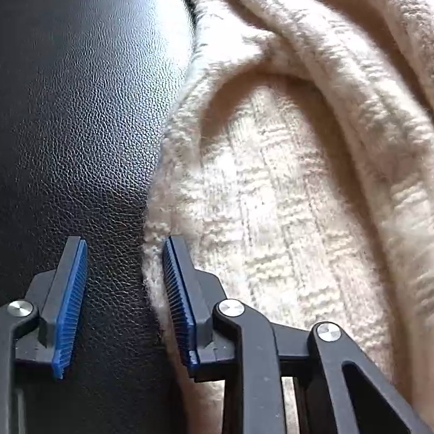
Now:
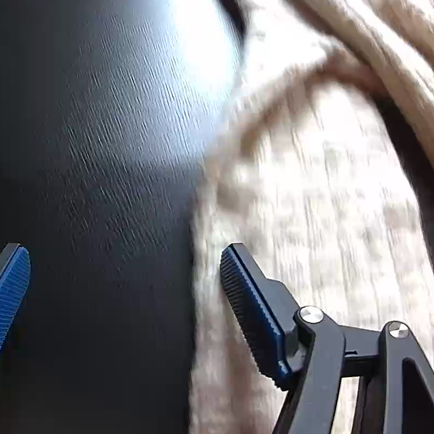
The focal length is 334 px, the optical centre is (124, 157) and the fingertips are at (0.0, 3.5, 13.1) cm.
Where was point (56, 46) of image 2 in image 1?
[33, 52]
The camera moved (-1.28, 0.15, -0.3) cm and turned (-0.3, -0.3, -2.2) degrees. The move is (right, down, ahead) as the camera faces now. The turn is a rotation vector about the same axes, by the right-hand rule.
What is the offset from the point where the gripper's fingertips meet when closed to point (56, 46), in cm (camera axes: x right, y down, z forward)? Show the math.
Same point in image 1: (33, 52)
Lens distortion: small
Corrected for the turn = (33, 52) rotated by (0.3, 0.3, 2.2) degrees = (39, 47)
Parallax in x = 39 - 56 = -17 px
Pixels from centre = 39 - 124 = -85 px
Depth = (focal length * move right - pixels from centre * move ahead) / parallax = (334 * (-1.28) - (-85) * (-0.3)) / (-17) = (-427.52 - 25.5) / (-17) = -453.02 / (-17) = 26.6 cm
Right of the camera ~ -5.8 cm
Down from the camera ~ -9.4 cm
Offset = (right, down, depth) - fingertips = (-5.8, -9.4, 26.6) - (0.0, 3.5, 13.1) = (-5.8, -12.9, 13.5) cm
Is that point where the fingertips would close? no
